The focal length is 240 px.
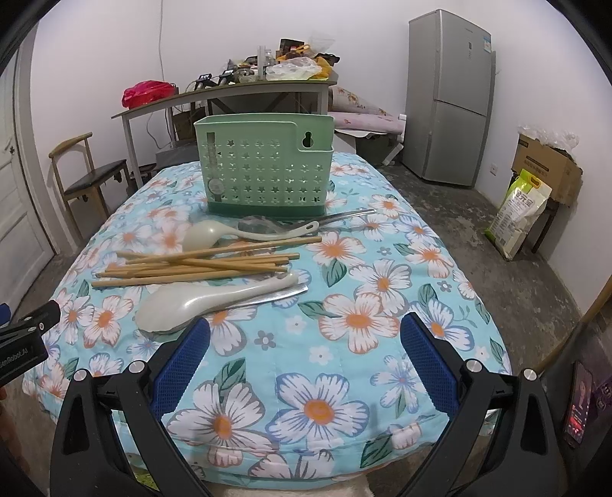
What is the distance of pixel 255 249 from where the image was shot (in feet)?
0.89

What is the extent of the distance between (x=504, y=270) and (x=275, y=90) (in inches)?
58.43

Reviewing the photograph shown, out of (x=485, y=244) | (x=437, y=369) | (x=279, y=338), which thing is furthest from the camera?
(x=485, y=244)

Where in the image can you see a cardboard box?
(547, 168)

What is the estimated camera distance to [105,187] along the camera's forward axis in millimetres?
1280

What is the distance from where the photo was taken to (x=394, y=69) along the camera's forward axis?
1.62 m

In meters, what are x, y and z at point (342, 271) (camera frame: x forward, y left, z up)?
(0.245, -0.042, -0.019)

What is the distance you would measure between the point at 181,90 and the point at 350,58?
66.57 inches

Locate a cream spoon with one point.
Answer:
(237, 231)

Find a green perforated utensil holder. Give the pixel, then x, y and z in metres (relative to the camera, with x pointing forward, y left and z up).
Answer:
[264,172], at (0.282, 0.049, 0.101)

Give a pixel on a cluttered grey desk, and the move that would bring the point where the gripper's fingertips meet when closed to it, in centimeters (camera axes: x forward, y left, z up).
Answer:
[230,92], offset (71.8, 33.3, 76.4)

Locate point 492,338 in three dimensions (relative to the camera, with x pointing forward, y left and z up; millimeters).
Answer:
(167, -190, -85)

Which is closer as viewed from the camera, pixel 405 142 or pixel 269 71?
pixel 269 71

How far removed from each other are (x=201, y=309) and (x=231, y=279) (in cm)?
5.2

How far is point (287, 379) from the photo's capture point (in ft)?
0.51

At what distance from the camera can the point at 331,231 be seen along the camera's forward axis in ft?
0.98

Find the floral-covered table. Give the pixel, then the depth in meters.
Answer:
[344, 314], 0.203 meters

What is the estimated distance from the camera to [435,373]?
71 mm

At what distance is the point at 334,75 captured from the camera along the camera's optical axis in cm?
170.6

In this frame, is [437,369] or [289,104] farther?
[289,104]

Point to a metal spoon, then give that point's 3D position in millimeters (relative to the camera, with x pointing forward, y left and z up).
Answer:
(337, 218), at (315, -46, 47)

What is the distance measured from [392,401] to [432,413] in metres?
0.03

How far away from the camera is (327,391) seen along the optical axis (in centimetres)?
14.7
